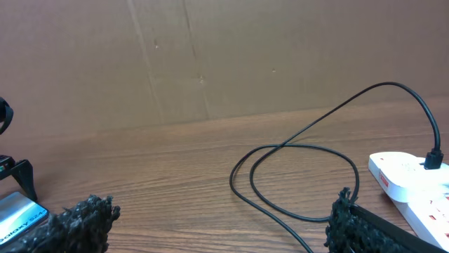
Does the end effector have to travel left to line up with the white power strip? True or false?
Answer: False
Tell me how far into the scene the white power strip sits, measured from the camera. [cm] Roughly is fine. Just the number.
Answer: 25
